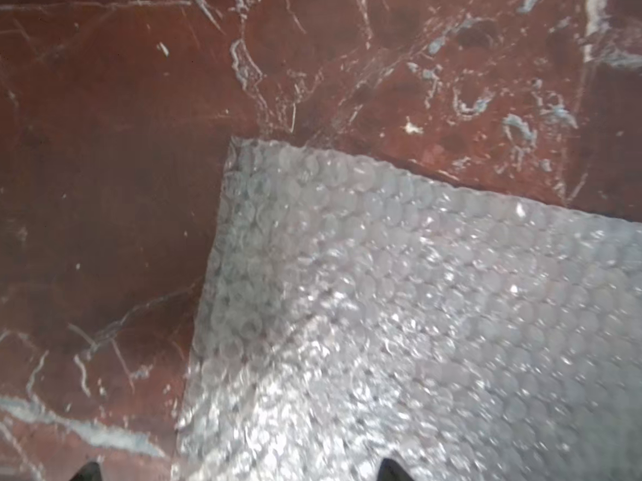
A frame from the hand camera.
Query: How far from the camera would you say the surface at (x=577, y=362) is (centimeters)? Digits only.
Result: 19
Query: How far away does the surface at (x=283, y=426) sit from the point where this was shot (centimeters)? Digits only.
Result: 14
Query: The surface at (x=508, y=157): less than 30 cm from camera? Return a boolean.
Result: True
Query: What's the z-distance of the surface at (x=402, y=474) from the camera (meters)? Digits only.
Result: 0.09
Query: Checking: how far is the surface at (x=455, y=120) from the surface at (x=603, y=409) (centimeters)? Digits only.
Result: 14
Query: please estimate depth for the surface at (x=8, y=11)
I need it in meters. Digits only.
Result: 0.11
